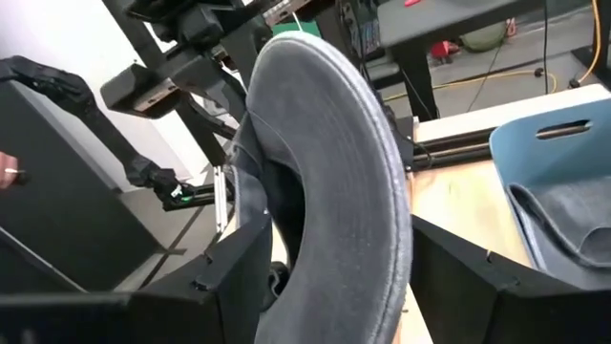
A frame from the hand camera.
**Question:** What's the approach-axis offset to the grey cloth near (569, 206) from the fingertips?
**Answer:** Around 9.7 inches forward.

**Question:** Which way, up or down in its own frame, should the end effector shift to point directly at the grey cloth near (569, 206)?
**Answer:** Move the gripper down.

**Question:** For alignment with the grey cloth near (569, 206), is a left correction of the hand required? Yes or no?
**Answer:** No.

